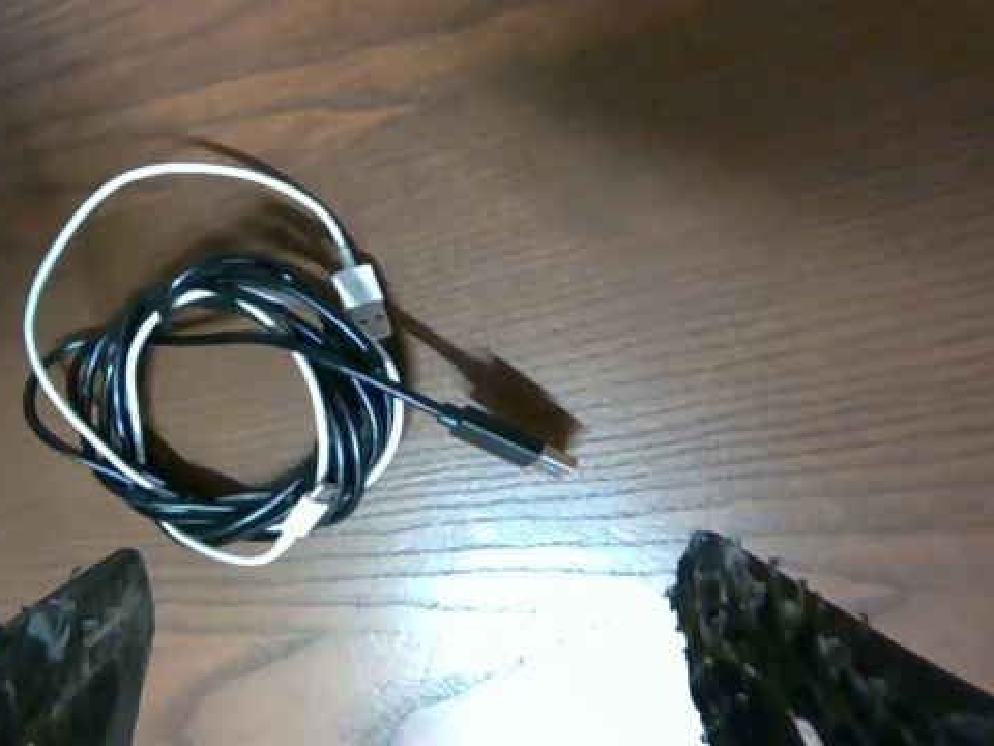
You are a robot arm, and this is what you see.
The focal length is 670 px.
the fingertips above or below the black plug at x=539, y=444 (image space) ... below
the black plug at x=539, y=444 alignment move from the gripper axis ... right: 4.4 centimeters / down: 3.9 centimeters
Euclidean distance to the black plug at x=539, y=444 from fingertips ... 12.7 centimeters
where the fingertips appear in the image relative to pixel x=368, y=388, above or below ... below
